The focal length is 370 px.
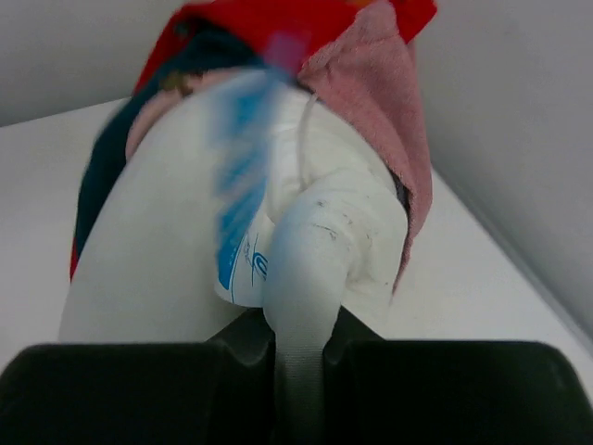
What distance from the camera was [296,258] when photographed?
8.9cm

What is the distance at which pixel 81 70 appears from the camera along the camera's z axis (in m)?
0.572

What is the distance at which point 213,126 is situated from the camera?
130 mm

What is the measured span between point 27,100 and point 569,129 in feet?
2.545

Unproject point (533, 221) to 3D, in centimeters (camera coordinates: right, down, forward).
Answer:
(34.2, -0.6, 53.1)

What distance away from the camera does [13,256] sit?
44.1 centimetres

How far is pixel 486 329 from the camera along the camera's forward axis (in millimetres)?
471

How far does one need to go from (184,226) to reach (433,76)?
0.588 metres

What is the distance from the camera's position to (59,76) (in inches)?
22.22

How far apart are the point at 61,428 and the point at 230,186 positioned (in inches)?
3.69

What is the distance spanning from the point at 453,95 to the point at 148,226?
570mm

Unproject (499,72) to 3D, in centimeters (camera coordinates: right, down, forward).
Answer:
(27.3, -20.8, 49.4)

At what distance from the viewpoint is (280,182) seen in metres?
0.114

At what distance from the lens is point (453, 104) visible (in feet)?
1.898

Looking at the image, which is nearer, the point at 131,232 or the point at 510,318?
the point at 131,232

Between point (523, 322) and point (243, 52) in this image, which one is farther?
point (523, 322)

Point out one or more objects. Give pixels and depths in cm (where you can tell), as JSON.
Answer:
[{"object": "pillow", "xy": [176, 269], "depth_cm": 12.4}, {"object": "pillowcase", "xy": [306, 24]}]

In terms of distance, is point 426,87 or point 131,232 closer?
point 131,232
